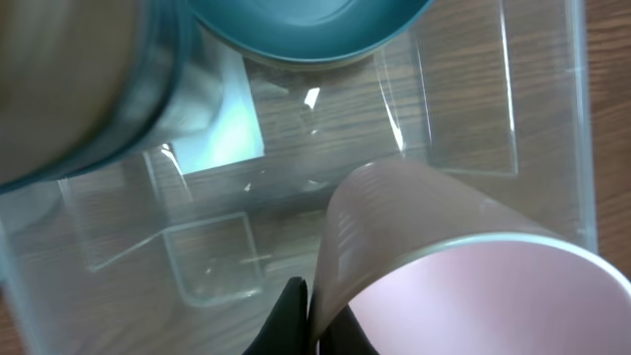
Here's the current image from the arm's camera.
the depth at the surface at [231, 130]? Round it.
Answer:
26 centimetres
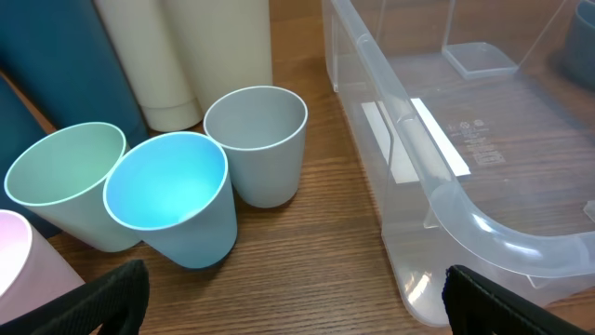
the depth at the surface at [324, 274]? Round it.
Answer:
22 centimetres
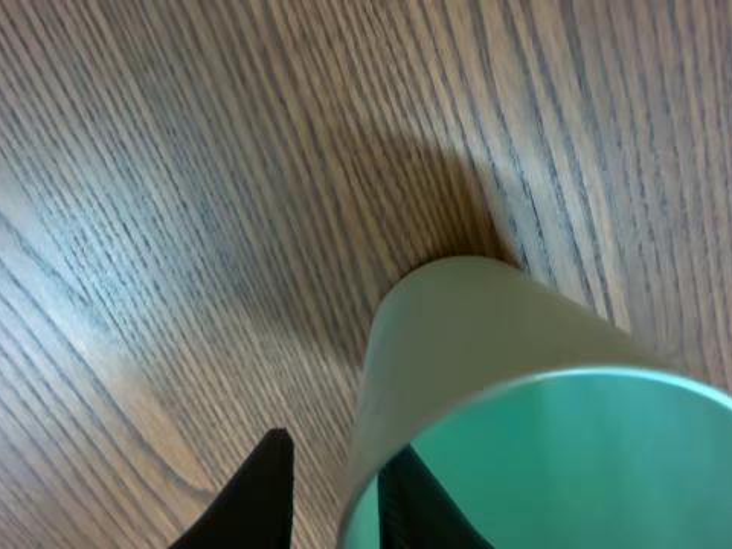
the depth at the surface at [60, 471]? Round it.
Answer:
18 centimetres
